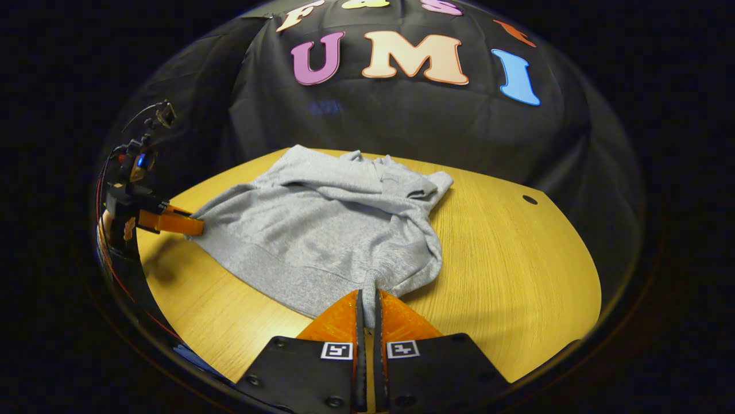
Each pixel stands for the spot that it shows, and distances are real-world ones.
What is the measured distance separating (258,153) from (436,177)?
3.258 ft

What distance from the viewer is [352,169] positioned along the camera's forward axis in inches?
16.20

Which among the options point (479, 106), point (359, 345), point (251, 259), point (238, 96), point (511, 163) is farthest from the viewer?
point (238, 96)

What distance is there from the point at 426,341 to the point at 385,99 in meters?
0.704

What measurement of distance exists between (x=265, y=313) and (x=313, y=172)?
331 millimetres

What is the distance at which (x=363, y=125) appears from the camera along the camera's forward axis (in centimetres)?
62.8

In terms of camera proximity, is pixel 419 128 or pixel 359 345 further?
pixel 419 128

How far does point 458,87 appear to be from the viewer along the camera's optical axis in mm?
416

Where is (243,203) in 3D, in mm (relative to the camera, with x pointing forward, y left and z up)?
(308, 248, 20)

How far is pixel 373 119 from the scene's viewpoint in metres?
0.600

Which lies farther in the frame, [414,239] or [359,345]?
[414,239]

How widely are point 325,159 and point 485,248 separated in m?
0.432

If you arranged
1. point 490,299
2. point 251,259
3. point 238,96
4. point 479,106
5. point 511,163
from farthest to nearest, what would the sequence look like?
point 238,96 → point 511,163 → point 479,106 → point 251,259 → point 490,299

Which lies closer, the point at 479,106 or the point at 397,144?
the point at 479,106

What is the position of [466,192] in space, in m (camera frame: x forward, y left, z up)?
(0.431, -0.259, 0.057)

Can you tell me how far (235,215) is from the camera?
287mm

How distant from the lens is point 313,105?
0.626 metres

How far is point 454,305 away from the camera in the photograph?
0.560 feet

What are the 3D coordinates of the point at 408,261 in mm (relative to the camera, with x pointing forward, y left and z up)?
(194, -45, -63)

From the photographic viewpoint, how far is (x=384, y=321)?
0.090 meters

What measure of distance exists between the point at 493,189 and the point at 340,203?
0.454 m

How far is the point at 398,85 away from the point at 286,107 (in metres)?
0.517

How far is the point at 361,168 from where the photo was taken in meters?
0.412
